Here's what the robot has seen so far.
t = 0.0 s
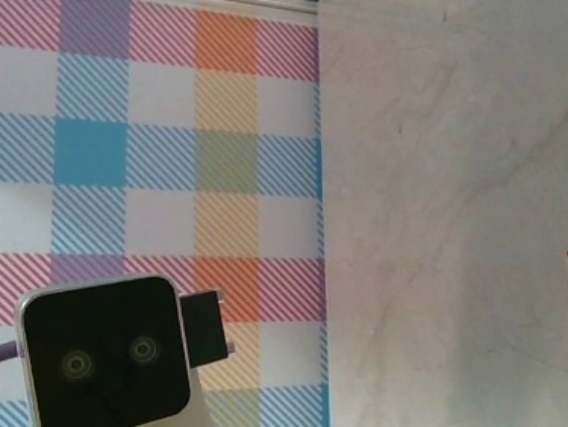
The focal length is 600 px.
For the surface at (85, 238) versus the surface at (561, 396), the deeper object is the surface at (85, 238).
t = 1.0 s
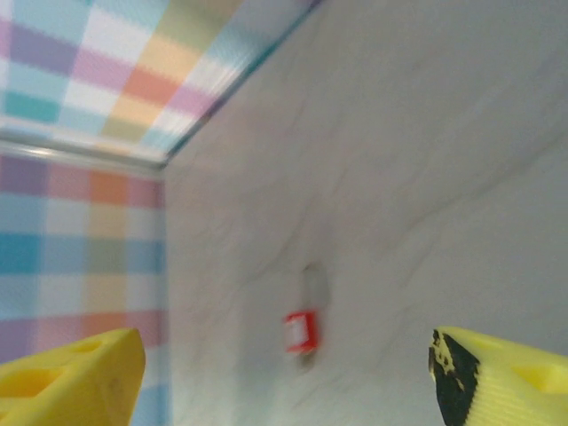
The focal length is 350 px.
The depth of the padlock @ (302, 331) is 42.6 centimetres.
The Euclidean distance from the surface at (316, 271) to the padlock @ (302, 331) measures 7.5 centimetres.
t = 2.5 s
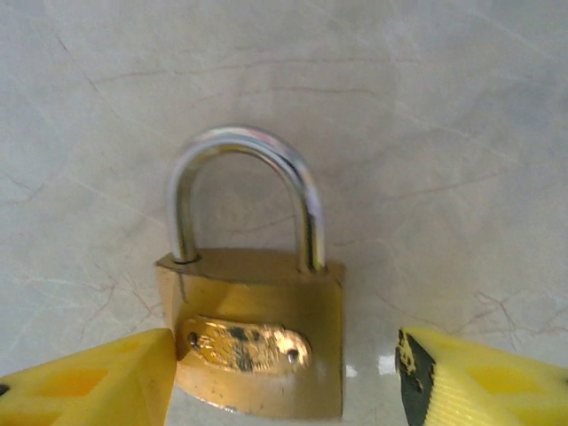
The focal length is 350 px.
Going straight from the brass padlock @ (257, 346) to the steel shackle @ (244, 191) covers 3.7 centimetres.
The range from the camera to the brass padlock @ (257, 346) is 8.0 centimetres.
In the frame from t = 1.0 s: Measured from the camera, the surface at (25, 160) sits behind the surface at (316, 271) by 33.1 centimetres.
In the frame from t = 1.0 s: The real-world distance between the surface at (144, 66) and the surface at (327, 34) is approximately 34.0 centimetres.
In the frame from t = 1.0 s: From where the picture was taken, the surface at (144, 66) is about 61.9 centimetres away.
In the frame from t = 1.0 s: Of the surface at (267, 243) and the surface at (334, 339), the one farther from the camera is the surface at (267, 243).
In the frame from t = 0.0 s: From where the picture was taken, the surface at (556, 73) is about 38.0 centimetres away.
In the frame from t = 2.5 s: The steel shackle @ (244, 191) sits 8.7 centimetres from the camera.
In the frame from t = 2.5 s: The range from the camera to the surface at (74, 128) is 8.8 centimetres.
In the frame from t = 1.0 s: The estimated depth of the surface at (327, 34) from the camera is 47.6 centimetres.
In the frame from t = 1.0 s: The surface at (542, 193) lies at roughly 26.9 centimetres from the camera.
